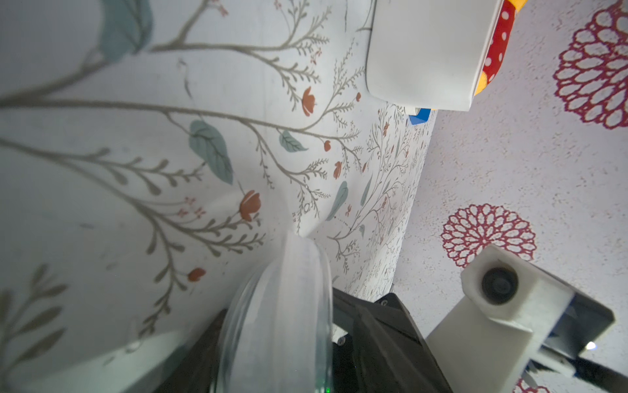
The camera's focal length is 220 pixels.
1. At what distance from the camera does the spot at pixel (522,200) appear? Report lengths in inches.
I'd estimate 18.8 inches.
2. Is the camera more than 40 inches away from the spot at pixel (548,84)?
No.
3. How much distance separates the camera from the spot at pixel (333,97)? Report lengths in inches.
Around 4.7 inches.
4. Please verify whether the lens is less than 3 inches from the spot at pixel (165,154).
Yes.
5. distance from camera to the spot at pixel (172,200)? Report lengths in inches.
Its depth is about 2.5 inches.
